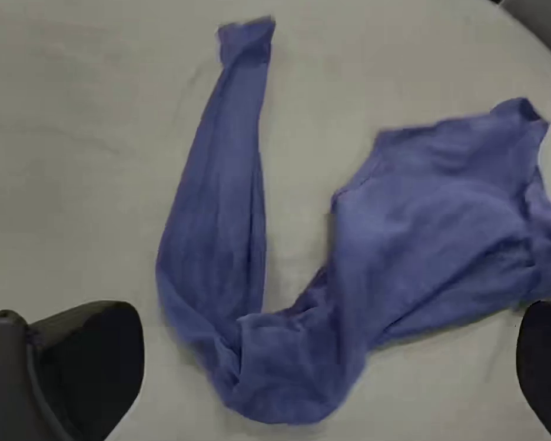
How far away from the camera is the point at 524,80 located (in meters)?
0.575

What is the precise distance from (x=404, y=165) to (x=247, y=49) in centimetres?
23.8

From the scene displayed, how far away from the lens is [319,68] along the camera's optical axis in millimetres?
417

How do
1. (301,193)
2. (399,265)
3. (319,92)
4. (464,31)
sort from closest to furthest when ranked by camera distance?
(399,265) < (301,193) < (319,92) < (464,31)

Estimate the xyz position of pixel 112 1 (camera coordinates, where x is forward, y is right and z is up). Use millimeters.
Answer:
(417, -276, 323)

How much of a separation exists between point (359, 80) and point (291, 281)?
1.001 feet

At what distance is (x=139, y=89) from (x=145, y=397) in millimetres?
296

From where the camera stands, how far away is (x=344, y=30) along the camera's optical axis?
49.4 centimetres

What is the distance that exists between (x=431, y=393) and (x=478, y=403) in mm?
48

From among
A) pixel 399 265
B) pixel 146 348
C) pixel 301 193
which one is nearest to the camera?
pixel 146 348

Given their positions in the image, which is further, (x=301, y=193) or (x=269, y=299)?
(x=301, y=193)

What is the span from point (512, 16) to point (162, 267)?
4.968ft

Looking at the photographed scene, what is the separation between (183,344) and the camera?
0.734ft

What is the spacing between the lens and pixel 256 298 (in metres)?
0.245

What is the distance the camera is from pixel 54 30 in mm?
358

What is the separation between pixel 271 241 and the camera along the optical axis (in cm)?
27.6

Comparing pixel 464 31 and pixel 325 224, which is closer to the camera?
pixel 325 224

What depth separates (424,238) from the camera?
0.274 m

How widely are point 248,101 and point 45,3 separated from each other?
414mm

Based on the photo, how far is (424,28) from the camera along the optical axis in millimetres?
590

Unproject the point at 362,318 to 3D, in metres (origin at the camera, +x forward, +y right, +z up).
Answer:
(0.232, 0.060, -0.072)

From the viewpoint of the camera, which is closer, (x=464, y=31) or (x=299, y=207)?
(x=299, y=207)

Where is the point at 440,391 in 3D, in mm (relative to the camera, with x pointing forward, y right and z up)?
(228, 121, -143)
